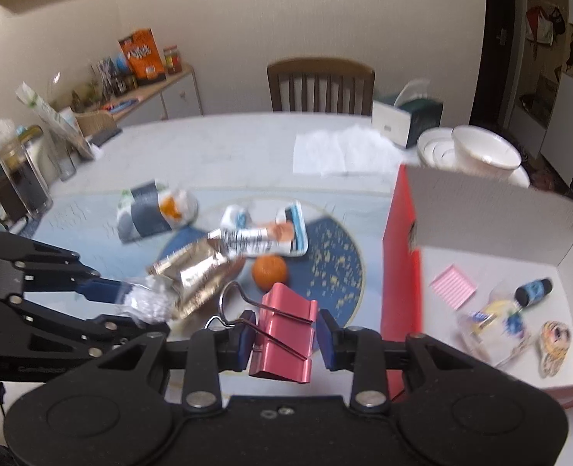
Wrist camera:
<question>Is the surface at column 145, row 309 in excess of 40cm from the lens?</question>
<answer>nope</answer>
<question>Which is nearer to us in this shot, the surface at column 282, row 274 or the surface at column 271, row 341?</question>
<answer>the surface at column 271, row 341</answer>
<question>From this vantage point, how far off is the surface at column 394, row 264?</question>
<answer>23.9cm</answer>
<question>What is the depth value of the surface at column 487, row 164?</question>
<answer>30.4cm</answer>
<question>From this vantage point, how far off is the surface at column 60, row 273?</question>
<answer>15.1cm</answer>
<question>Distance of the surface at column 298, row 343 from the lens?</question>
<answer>14.3cm</answer>
